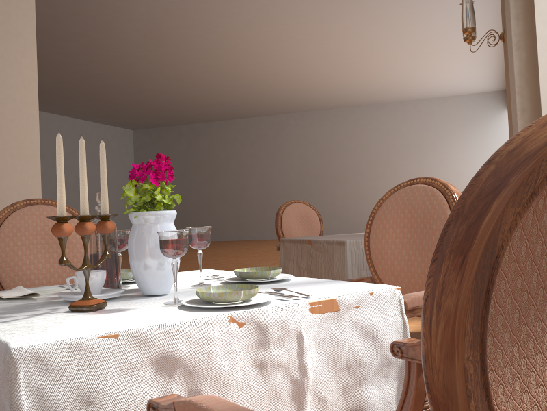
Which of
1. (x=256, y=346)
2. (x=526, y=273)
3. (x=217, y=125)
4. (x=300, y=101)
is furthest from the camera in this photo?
(x=217, y=125)

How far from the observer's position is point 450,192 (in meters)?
1.80

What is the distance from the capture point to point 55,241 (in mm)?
2058

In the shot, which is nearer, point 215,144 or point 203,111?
point 203,111

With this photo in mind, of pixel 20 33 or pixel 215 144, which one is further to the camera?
pixel 215 144

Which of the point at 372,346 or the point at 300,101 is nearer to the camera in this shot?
the point at 372,346

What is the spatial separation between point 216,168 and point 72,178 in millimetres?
4713

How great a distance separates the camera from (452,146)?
699 inches

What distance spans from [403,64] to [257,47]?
3.79 meters

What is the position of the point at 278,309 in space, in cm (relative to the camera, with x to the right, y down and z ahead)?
(1, 18, 107)

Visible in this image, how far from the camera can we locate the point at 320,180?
1904 centimetres

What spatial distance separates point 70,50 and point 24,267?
32.5 ft

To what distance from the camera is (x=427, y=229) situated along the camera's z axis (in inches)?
71.7

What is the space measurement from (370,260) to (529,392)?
1.44 m

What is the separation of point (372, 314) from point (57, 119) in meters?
17.7

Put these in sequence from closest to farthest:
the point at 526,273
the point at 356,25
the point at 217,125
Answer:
the point at 526,273 < the point at 356,25 < the point at 217,125

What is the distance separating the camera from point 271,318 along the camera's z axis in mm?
1052

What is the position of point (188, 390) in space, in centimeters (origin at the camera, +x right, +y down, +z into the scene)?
(-13, 29, 95)

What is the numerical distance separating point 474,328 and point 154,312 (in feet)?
2.22

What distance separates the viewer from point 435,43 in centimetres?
1189

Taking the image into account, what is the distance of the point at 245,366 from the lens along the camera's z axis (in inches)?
40.3

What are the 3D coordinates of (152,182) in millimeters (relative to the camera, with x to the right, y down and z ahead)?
(-264, -50, 1313)

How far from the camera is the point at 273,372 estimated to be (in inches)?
41.5
